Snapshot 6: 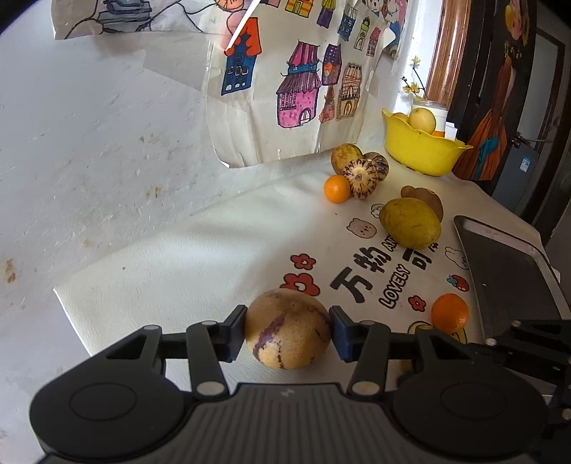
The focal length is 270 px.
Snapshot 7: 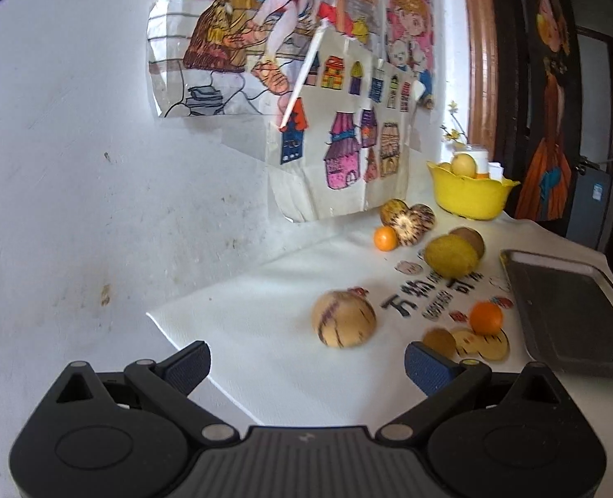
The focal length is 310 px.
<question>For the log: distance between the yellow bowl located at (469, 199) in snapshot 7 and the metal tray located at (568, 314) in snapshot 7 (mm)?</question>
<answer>Straight line: 346 millimeters.</answer>
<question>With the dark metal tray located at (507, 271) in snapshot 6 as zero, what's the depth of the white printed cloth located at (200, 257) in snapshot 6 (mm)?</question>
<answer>Estimated -65 millimeters.</answer>
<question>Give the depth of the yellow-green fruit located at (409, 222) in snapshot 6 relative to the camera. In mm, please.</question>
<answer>It's about 247 millimeters away.</answer>
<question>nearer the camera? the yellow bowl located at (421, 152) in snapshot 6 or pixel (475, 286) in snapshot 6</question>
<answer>It looks like pixel (475, 286) in snapshot 6 is nearer.</answer>
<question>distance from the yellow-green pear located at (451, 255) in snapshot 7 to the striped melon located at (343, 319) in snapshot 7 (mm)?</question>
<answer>Around 181 millimeters, point to point.</answer>
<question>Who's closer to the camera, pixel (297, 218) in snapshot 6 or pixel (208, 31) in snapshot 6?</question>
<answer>Pixel (208, 31) in snapshot 6 is closer to the camera.</answer>
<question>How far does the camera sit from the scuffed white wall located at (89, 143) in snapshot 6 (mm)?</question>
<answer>The depth is 137 millimeters.</answer>
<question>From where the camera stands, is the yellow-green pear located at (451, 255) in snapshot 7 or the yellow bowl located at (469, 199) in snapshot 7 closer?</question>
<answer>The nearer one is the yellow-green pear.</answer>
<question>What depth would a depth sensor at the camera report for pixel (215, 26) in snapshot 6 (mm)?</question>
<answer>The camera is 156 millimeters from pixel (215, 26) in snapshot 6.</answer>
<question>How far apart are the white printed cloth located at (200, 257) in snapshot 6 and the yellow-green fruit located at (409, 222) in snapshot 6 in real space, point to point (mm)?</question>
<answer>~200 millimeters</answer>
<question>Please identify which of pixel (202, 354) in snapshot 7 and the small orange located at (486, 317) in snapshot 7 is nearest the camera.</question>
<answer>That's pixel (202, 354) in snapshot 7.</answer>
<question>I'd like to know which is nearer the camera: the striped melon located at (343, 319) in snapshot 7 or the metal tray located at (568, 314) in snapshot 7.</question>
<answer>The striped melon is nearer the lens.</answer>
